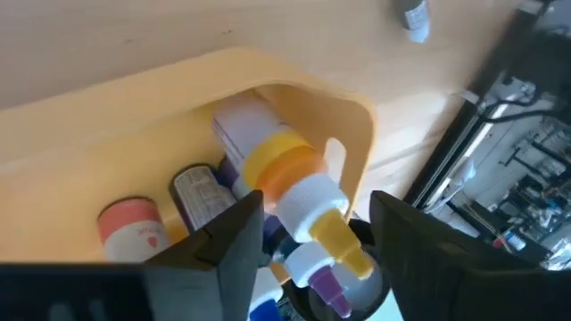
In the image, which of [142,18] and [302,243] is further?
[302,243]

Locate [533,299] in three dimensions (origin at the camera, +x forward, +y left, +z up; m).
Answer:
(0.042, -0.036, -0.021)

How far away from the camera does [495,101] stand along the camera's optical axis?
354mm

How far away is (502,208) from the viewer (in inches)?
141.81

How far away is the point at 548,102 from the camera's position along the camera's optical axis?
32.4cm

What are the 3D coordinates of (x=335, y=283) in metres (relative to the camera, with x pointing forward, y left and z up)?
(0.152, -0.026, -0.066)

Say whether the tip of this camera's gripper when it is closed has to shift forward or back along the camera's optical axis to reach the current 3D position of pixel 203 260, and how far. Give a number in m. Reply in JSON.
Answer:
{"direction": "back", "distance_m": 0.051}

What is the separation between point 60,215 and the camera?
160mm

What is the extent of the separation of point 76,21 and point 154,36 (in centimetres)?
2.9

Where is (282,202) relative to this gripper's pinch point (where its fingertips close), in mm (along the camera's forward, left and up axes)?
(2, 12, 2)

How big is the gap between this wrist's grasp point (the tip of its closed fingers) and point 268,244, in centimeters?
5.3

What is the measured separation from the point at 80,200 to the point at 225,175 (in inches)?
3.22

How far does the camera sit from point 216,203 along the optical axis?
167 millimetres

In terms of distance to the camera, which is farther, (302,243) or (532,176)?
(532,176)

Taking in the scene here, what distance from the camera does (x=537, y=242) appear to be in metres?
3.322

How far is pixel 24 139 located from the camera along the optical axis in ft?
0.261

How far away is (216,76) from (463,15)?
0.805 feet

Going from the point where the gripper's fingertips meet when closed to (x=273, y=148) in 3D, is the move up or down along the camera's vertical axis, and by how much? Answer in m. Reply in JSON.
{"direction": "up", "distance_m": 0.023}

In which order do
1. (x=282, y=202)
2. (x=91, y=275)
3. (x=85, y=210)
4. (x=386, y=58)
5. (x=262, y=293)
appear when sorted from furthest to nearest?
1. (x=386, y=58)
2. (x=85, y=210)
3. (x=262, y=293)
4. (x=282, y=202)
5. (x=91, y=275)

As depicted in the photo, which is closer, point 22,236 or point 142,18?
point 142,18

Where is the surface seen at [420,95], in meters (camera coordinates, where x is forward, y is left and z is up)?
(0.299, -0.141, 0.067)

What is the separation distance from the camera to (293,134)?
0.402 feet

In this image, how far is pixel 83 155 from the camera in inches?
5.69

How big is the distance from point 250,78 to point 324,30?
0.308 feet

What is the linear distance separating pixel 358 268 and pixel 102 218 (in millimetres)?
150

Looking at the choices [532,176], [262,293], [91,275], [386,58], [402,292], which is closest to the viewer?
[91,275]

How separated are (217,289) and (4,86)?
0.395ft
